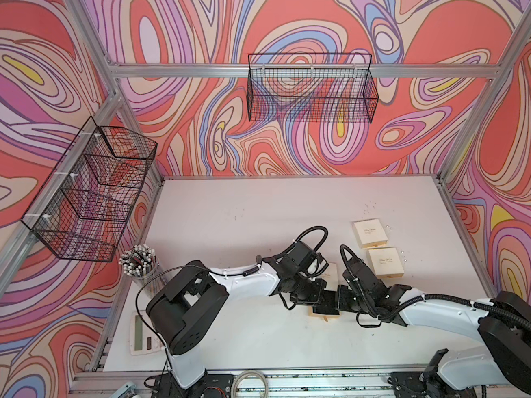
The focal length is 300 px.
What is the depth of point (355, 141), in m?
1.145
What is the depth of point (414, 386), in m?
0.744
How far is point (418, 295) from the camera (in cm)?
60.6
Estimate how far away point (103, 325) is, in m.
0.894
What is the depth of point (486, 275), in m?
1.002
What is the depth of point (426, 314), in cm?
56.4
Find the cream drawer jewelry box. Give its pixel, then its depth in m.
(370, 232), 1.016 m
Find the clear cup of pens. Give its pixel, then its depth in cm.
(141, 262), 77.5 cm
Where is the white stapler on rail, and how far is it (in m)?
(128, 397), 0.712 m
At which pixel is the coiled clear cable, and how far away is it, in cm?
(249, 372), 75.6 cm
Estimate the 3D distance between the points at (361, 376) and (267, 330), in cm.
27.7
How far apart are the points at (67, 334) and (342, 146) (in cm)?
103.1
